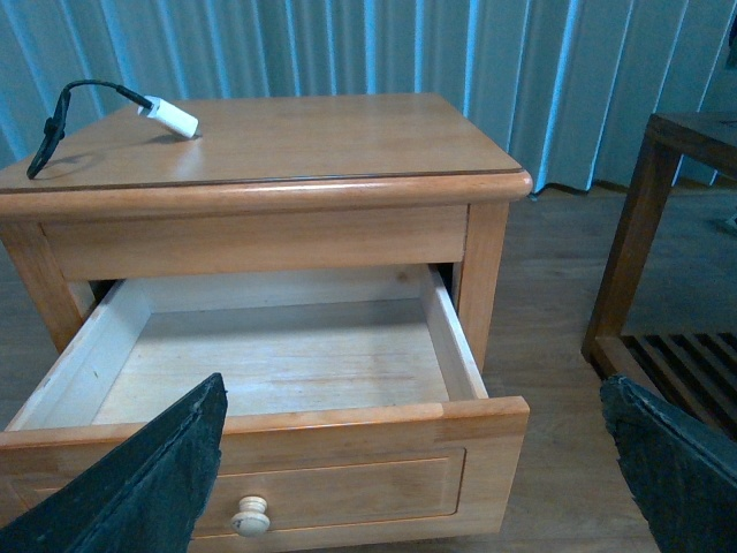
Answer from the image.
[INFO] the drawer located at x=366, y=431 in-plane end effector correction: Left by 0.4 inches, then down by 6.1 inches
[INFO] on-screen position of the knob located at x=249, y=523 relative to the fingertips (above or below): Below
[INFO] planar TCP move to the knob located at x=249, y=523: Left by 3.4 inches, then down by 8.4 inches
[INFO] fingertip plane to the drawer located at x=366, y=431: 4.9 inches
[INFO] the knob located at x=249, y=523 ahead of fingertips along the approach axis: 4.0 inches
